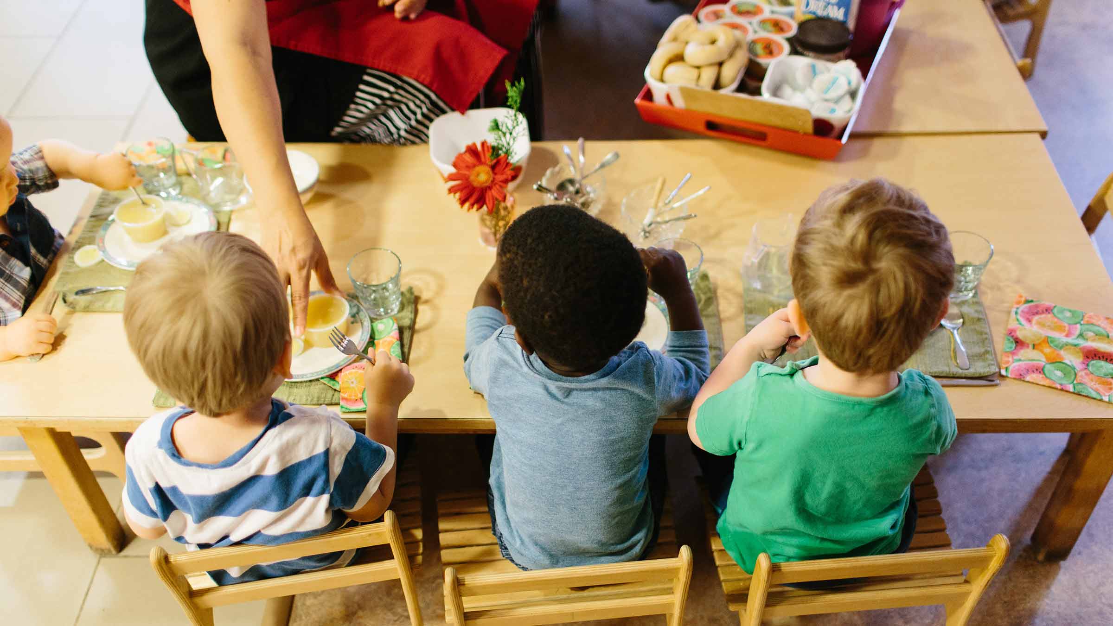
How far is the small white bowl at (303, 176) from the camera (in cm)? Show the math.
Endpoints: (290, 149), (306, 203)
Actual size ≈ 11.3 cm
Size in pixels = √((306 - 290)² + (203 - 149)²) = 56 px
Focal length ≈ 820 px
Distance = focal length · actual size / size in pixels = 820 · 11.3 / 56 = 165.5 cm
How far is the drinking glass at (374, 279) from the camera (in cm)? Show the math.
Endpoints: (375, 247), (375, 320)
Actual size ≈ 12.8 cm
Size in pixels = 320 - 247 = 73 px
Distance = focal length · actual size / size in pixels = 820 · 12.8 / 73 = 143.8 cm
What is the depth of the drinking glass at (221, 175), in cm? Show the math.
Endpoints: (221, 148), (221, 211)
Actual size ≈ 12.8 cm
Size in pixels = 211 - 148 = 63 px
Distance = focal length · actual size / size in pixels = 820 · 12.8 / 63 = 166.6 cm
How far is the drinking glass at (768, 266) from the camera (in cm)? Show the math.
Endpoints: (763, 219), (757, 324)
Actual size ≈ 19.0 cm
Size in pixels = √((763 - 757)² + (324 - 219)²) = 105 px
Distance = focal length · actual size / size in pixels = 820 · 19.0 / 105 = 148.4 cm
